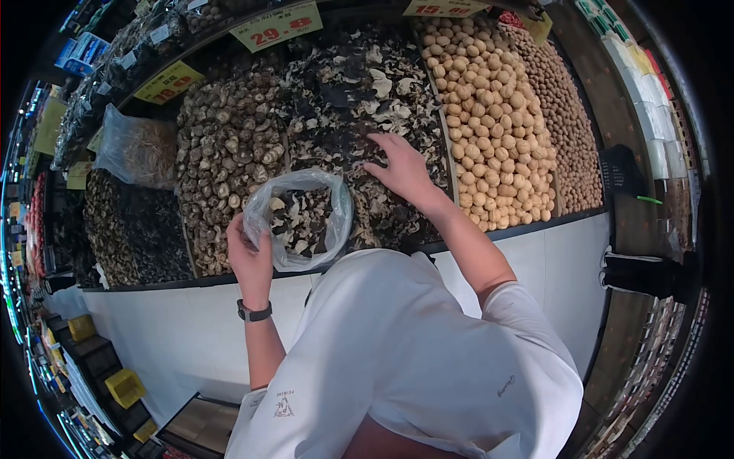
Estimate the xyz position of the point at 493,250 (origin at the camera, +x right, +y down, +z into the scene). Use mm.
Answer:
(244, 27, 371)

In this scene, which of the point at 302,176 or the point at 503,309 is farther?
the point at 302,176

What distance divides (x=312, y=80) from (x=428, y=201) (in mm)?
418

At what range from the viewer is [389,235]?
61.0 cm

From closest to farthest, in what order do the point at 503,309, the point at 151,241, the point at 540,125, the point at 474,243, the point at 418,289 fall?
the point at 503,309
the point at 418,289
the point at 474,243
the point at 540,125
the point at 151,241

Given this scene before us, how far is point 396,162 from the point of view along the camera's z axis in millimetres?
399

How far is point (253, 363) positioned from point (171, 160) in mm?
603

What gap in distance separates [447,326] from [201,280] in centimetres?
77.8

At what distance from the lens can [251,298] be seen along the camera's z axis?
0.359 m

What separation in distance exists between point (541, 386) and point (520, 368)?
0.033 m

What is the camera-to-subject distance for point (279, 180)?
0.407 meters

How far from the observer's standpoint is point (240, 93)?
19.07 inches

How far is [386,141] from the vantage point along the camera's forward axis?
0.405m

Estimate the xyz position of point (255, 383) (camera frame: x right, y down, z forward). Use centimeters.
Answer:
(-19.6, 28.5, 35.5)

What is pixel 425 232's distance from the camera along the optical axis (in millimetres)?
614

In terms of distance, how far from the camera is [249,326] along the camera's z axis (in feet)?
1.216

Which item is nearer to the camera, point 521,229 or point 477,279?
point 477,279

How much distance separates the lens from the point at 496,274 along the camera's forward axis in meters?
0.369

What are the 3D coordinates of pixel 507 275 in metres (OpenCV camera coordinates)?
(0.276, 0.075, 0.364)

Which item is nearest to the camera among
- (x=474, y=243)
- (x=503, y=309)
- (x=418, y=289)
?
(x=503, y=309)

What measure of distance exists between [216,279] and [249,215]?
42.9 cm

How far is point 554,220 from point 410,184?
61.1 centimetres
